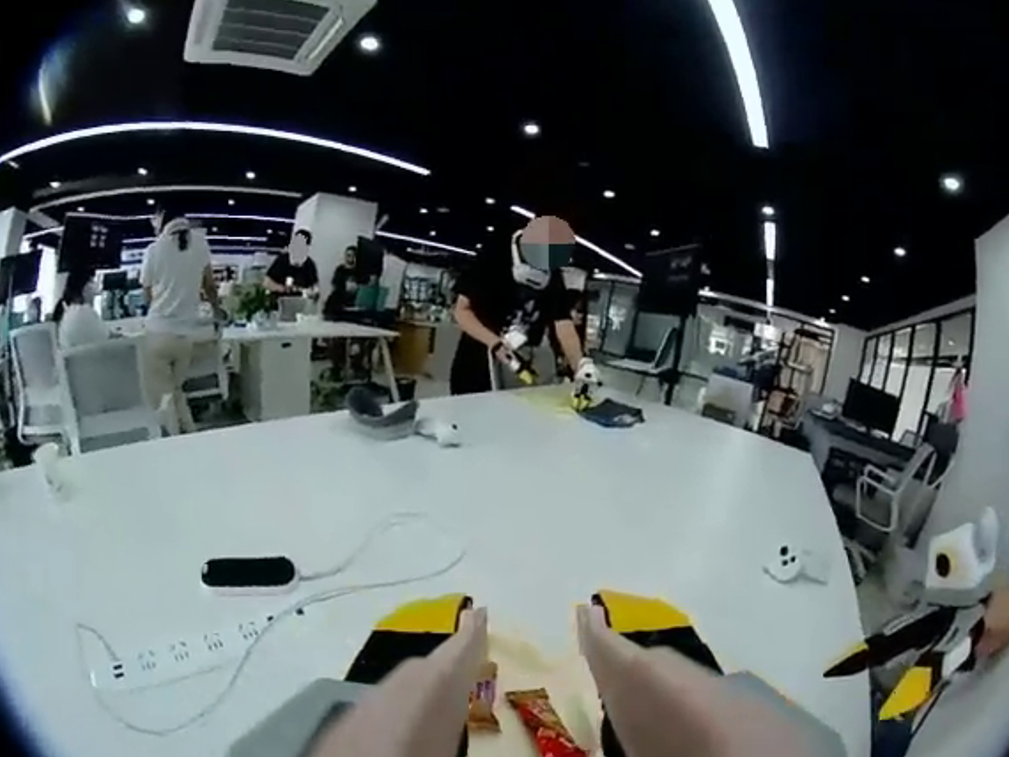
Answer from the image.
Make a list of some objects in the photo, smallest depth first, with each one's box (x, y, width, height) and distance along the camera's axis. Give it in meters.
- brown snack packet: [466, 661, 35, 71], 0.219 m
- white vr controller: [763, 545, 67, 39], 0.450 m
- dark folded cloth: [579, 398, 65, 30], 1.276 m
- black computer monitor: [354, 237, 32, 48], 3.266 m

